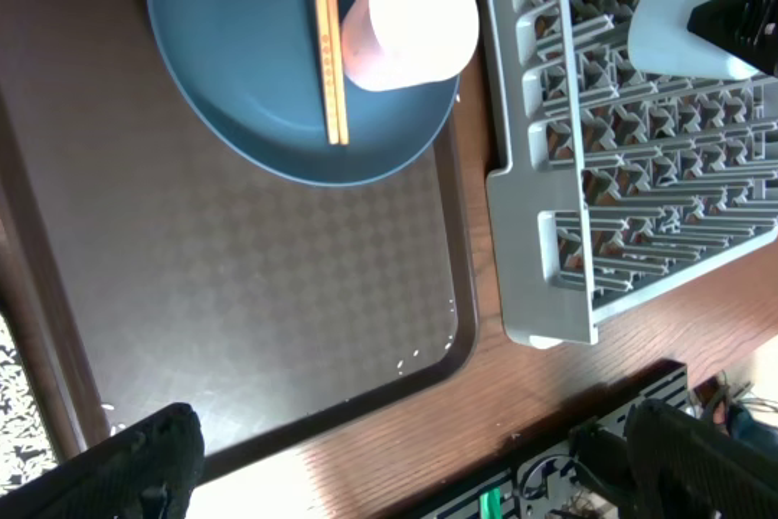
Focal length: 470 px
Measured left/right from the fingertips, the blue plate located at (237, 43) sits 4.5 in to the left.
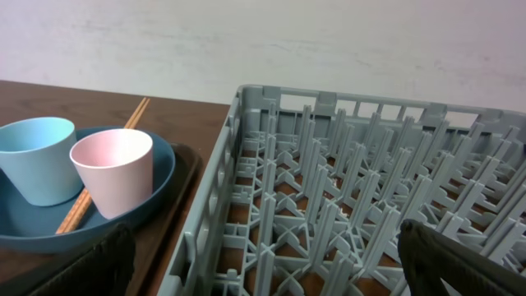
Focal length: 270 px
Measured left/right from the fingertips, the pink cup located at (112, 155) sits 6.8 in to the left.
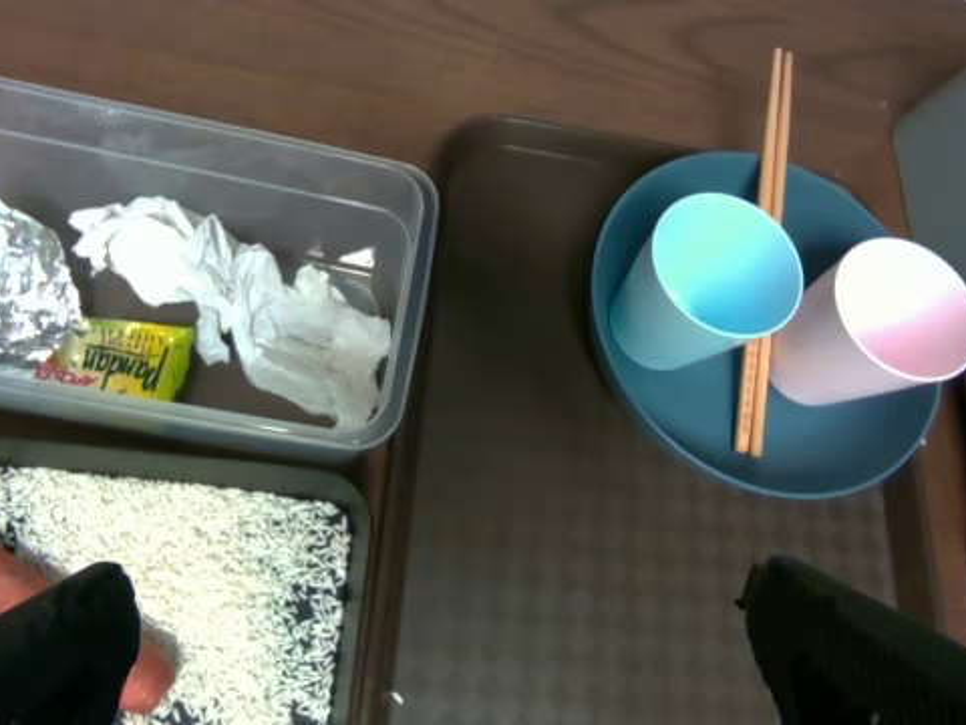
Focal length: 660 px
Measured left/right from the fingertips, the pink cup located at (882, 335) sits 9.7 in to the right.
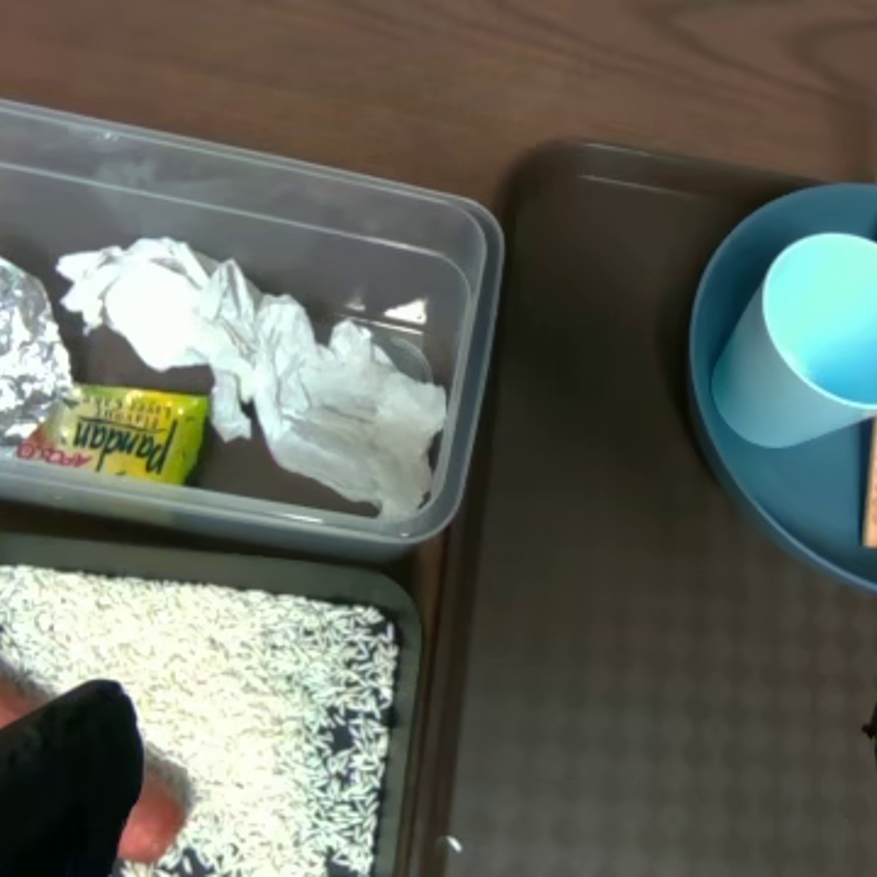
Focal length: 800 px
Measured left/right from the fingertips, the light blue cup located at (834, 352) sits 5.9 in to the right.
